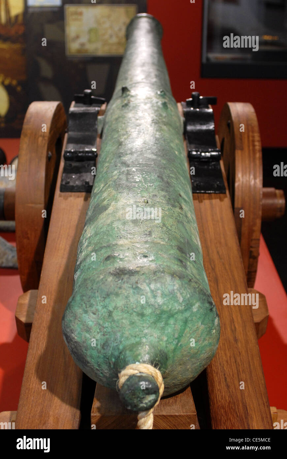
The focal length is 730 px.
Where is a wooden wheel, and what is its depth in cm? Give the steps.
Pixel: (37, 184)
Endpoints: (24, 290), (45, 102)
Span in pixels = sqrt((45 - 24)**2 + (290 - 102)**2) = 189 px
Real span ~ 60.0 cm
Distance from the camera = focal length * real span / span in pixels = 730 * 60.0 / 189 = 231.7 cm
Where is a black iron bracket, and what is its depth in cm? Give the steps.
Pixel: (202, 144)
Endpoints: (195, 92), (209, 192)
Span in pixels = sqrt((209 - 195)**2 + (192 - 92)**2) = 101 px
Real span ~ 32.6 cm
Distance from the camera = focal length * real span / span in pixels = 730 * 32.6 / 101 = 235.6 cm
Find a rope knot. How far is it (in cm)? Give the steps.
Pixel: (135, 385)
Endpoints: (137, 363), (148, 429)
Span in pixels = sqrt((148 - 137)**2 + (429 - 363)**2) = 67 px
Real span ~ 12.3 cm
Distance from the camera = focal length * real span / span in pixels = 730 * 12.3 / 67 = 134.0 cm
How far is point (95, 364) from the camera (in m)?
1.435
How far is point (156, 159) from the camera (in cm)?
175.0
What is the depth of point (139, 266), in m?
1.436
